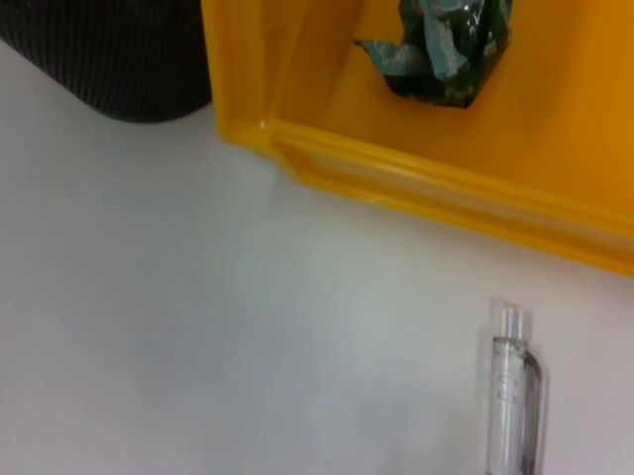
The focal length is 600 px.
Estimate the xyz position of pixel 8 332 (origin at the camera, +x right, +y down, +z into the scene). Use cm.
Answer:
(-11.4, 3.4, 22.0)

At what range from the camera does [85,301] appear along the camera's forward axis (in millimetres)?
219

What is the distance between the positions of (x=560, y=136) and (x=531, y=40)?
36 mm

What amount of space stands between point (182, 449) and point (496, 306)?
0.118 metres

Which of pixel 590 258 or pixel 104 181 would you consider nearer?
pixel 590 258

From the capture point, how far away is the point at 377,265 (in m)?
0.210

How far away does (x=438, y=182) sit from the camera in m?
0.147

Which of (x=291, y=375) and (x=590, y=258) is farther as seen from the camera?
(x=291, y=375)

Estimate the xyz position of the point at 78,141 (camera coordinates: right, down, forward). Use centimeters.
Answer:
(-9.2, -3.7, 22.9)

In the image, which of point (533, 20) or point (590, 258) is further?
point (533, 20)

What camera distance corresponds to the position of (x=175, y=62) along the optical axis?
0.190 metres

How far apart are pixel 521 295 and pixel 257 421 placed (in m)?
0.099

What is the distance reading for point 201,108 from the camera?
225mm

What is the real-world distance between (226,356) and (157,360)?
0.082 ft

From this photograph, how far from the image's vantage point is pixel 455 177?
0.144m

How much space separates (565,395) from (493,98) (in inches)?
4.07

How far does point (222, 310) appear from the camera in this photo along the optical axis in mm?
213

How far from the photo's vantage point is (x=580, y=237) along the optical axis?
16.1 cm

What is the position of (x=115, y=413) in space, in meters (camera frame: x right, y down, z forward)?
(-0.073, 0.061, 0.211)

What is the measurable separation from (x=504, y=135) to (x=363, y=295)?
0.244ft

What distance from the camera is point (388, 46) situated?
0.593 feet
